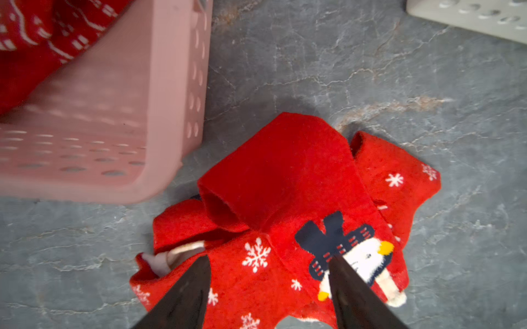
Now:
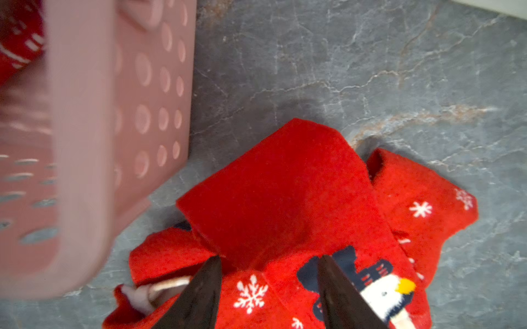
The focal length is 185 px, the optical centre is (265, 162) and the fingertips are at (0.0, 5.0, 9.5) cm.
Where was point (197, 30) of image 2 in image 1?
[211, 34]
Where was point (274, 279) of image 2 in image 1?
[276, 241]
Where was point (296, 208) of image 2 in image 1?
[293, 179]
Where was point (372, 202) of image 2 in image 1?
[354, 173]
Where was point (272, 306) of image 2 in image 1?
[274, 266]
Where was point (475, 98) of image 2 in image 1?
[434, 91]
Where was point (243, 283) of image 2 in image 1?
[250, 244]
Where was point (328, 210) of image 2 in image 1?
[319, 180]
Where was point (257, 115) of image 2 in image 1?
[260, 105]
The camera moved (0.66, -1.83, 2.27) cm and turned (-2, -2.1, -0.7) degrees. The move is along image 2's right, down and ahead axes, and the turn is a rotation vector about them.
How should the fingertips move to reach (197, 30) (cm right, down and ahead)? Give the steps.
Same point in image 1: (211, 34)
Lens distortion: small
With the camera's turn undone = (211, 34) rotated by (2, 2.1, 0.7) degrees = (219, 25)
Parallax in x = 219 - 197 = 22 px
Pixels from centre = 219 - 265 = -46 px
Depth = (focal length × move right - pixels from centre × move ahead) / parallax = (185 × 0.66 - (-46) × 2.27) / 22 = (122.1 - (-104.42)) / 22 = 226.52 / 22 = 10.3 cm
Right of the camera ≈ -3.8 cm
Down from the camera ≈ -6.9 cm
Offset = (right, down, depth) - fingertips = (-3.8, -6.9, 10.3) - (0.0, 5.0, 9.5) = (-3.8, -11.9, 0.8) cm
Between the fingers? no
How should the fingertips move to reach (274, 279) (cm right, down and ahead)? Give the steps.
Same point in image 1: (276, 241)
Lens distortion: small
With the camera's turn undone = (276, 241) rotated by (2, 2.1, 0.7) degrees = (282, 234)
Parallax in y = 234 - 279 = -45 px
Pixels from centre = 234 - 162 = 72 px
Depth = (focal length × move down - pixels from centre × move ahead) / parallax = (185 × (-1.83) - 72 × 2.27) / (-45) = (-338.55 - 163.44) / (-45) = -501.99 / (-45) = 11.2 cm
Right of the camera ≈ 0.5 cm
Down from the camera ≈ 6.6 cm
Offset = (right, down, depth) - fingertips = (0.5, 6.6, 11.2) - (0.0, 5.0, 9.5) = (0.5, 1.6, 1.7) cm
Between the fingers? no
